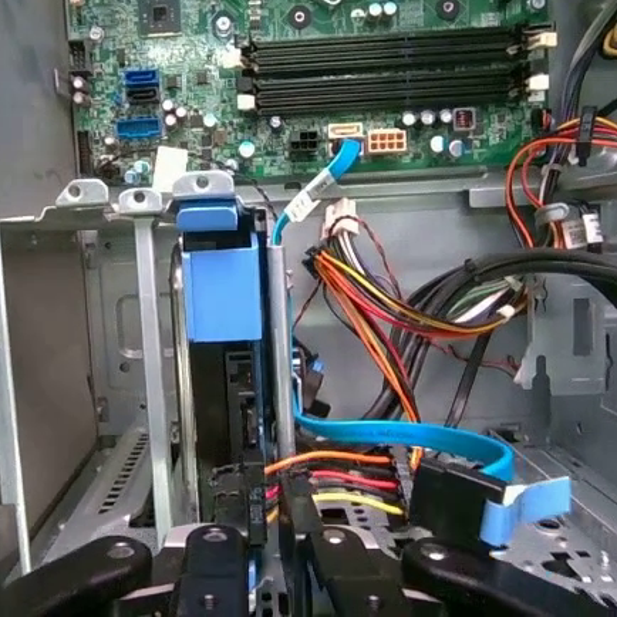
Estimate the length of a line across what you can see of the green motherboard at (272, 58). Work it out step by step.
Real size ≈ 23.6 cm
Edge pixels: (71, 58), (543, 58)
Apparent size = 543 − 71 = 472 px
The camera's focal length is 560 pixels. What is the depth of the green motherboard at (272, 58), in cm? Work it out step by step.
Depth = focal length × real size / apparent size = 560 × 23.6 / 472 = 28.0 cm
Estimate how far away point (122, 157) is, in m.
0.299
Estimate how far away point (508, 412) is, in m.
0.320
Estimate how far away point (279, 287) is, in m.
0.172
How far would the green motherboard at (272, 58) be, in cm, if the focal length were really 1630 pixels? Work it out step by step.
Depth = focal length × real size / apparent size = 1630 × 23.6 / 472 = 81.5 cm
